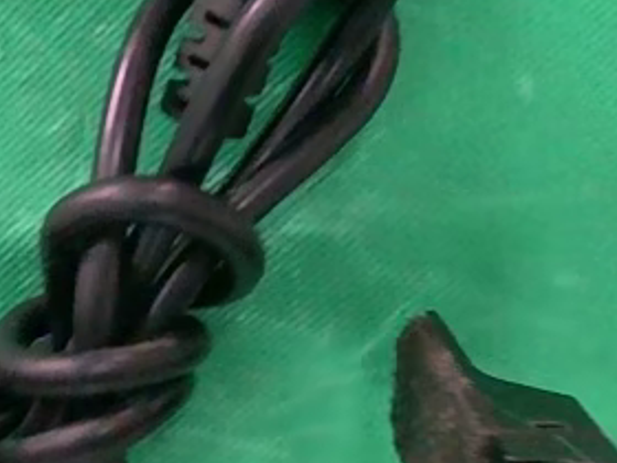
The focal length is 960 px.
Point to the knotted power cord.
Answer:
(135, 327)

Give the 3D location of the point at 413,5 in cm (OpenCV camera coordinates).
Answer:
(1.7, -3.9, 17.7)

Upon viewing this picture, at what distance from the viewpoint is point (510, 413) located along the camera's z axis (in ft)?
0.45

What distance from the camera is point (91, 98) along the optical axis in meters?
0.17

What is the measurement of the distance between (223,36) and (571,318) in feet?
0.29

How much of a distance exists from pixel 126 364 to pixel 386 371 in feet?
0.20

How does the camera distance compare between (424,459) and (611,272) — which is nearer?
(424,459)

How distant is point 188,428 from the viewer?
18.1 centimetres

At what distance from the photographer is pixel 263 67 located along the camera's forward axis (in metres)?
0.14

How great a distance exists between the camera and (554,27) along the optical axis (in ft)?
0.59

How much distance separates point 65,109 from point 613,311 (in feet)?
0.35

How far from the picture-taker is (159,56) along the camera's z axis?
15.3 centimetres

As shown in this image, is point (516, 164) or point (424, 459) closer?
point (424, 459)

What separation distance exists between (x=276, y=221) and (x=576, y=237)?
5.4 cm

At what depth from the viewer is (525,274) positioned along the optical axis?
186 mm

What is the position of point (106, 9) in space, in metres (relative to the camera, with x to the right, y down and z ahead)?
(-0.036, -0.039, 0.169)

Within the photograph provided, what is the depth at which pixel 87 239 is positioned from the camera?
141mm
